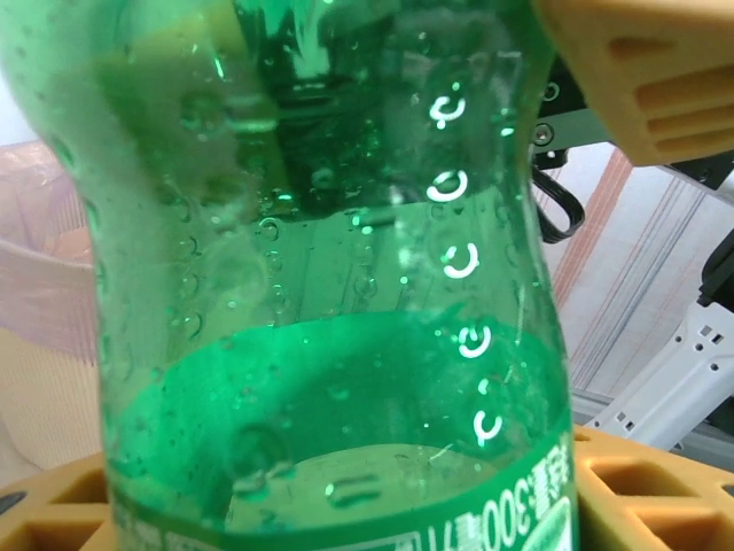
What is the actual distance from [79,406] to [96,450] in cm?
6.0

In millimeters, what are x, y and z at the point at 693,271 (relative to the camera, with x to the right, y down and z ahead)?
(486, -2, 649)

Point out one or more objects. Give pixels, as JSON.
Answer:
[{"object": "bottle", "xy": [333, 287]}]

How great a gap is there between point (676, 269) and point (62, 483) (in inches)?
30.55

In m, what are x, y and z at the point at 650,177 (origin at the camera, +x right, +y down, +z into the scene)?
(0.393, -0.130, 0.603)

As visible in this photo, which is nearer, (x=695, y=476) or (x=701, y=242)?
(x=695, y=476)

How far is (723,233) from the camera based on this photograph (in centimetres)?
61.6

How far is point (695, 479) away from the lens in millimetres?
62

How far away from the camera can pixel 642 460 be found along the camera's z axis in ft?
0.222

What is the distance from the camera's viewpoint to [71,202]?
0.482m

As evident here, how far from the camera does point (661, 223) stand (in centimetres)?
62.6

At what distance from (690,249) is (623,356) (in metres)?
0.201

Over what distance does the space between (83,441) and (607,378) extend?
2.495 feet

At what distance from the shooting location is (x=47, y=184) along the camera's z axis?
0.443 m

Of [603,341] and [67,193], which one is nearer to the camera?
[67,193]

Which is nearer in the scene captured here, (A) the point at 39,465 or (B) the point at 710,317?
(B) the point at 710,317

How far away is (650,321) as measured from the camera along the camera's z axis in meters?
0.697

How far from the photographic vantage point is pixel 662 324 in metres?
0.694
